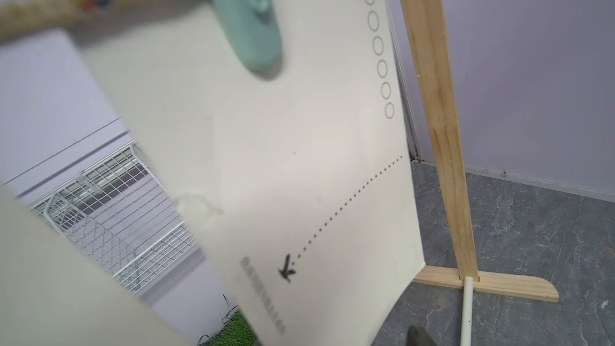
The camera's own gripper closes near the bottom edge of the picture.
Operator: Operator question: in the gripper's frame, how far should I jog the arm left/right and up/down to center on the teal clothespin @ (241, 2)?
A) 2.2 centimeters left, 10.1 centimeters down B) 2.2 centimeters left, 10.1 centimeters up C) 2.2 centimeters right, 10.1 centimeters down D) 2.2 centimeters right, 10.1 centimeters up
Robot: B
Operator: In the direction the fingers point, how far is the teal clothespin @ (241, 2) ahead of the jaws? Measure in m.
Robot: 0.007 meters
